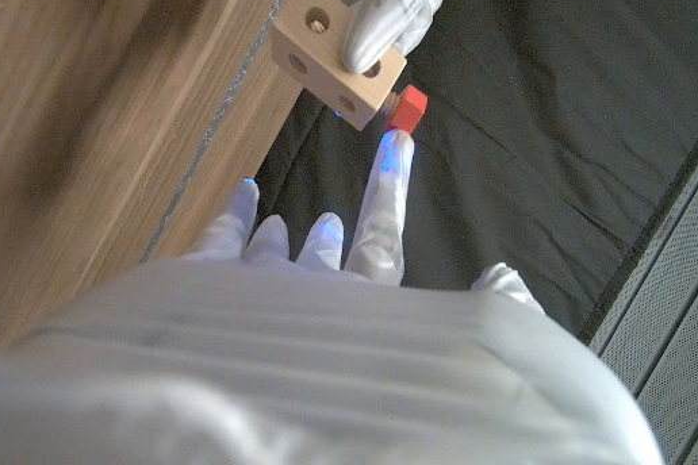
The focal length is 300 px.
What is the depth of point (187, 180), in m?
0.370
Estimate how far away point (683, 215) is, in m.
1.210
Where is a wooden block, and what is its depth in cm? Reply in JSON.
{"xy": [313, 19], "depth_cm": 13.1}
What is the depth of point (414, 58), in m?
0.622
